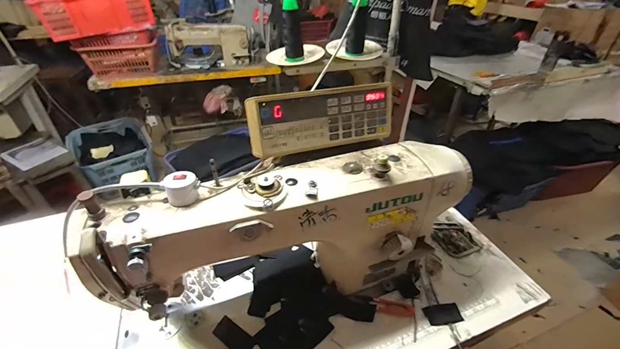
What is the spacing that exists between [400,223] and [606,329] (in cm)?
127.8

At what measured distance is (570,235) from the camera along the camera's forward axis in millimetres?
1473

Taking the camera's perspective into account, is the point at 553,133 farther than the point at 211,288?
Yes

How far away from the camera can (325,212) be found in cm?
37.0

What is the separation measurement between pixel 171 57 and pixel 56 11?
0.471 metres

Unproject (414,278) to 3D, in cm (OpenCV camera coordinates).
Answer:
(19.4, 19.3, 52.7)

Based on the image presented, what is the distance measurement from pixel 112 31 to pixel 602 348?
2.346 m

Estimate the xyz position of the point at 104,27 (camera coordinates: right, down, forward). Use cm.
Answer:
(-89.8, -64.4, 124.2)

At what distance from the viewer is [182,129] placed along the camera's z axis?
1907 mm

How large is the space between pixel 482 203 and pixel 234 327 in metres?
1.498

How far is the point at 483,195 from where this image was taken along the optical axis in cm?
153.2

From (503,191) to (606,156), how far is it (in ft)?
1.807

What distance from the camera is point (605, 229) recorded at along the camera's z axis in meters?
1.474

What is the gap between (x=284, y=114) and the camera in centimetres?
39.3

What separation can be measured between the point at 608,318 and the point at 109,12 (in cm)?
239.7

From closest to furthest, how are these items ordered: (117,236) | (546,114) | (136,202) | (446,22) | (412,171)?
(117,236) < (136,202) < (412,171) < (546,114) < (446,22)

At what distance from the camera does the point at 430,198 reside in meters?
0.427

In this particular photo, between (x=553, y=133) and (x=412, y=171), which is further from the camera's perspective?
(x=553, y=133)

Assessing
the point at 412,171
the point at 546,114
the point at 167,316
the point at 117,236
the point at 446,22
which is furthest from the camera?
the point at 446,22

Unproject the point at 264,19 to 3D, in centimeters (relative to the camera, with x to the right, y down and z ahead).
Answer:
(-24.9, -85.8, 156.9)

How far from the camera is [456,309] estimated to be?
1.579ft

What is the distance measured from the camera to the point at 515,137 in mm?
1560
